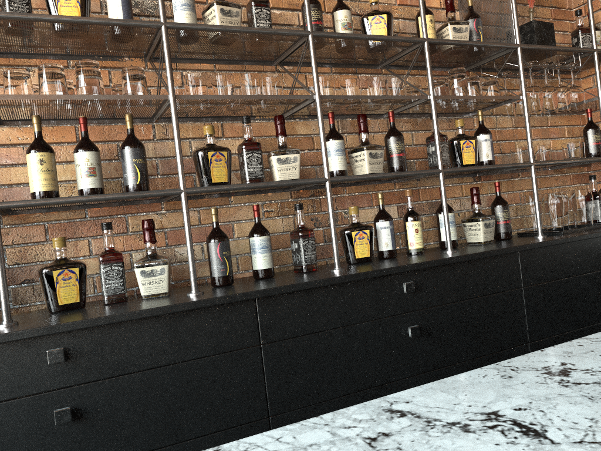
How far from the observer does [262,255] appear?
2.02 metres

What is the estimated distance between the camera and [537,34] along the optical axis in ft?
8.80

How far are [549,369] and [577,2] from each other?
10.9 feet

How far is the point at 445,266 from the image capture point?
2.09m

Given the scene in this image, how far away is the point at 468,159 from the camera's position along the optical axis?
98.0 inches

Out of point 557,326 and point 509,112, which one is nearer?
point 557,326

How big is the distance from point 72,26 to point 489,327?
1953 mm

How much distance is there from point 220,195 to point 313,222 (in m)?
0.45

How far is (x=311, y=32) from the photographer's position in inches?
79.1

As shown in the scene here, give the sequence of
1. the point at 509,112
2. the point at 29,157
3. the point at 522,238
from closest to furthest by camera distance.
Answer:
1. the point at 29,157
2. the point at 522,238
3. the point at 509,112

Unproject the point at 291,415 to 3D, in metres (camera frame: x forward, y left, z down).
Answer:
(1.77, 0.03, 0.65)

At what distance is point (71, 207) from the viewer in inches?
76.8

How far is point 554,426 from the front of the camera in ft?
1.48

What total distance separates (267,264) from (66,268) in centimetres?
72

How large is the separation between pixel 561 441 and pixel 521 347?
78.8 inches

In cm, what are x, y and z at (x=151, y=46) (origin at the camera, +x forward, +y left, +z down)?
(197, 56, -68)

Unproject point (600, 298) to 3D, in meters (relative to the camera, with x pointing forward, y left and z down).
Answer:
(2.48, -1.43, 0.34)

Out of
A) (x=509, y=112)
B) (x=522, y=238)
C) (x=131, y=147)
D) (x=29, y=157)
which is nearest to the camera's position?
(x=29, y=157)

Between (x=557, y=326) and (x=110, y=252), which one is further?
(x=557, y=326)

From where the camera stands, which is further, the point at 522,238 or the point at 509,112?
the point at 509,112

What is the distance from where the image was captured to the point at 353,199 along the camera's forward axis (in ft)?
8.15

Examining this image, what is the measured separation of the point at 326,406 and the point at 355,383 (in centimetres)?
14

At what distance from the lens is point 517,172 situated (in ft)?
9.68
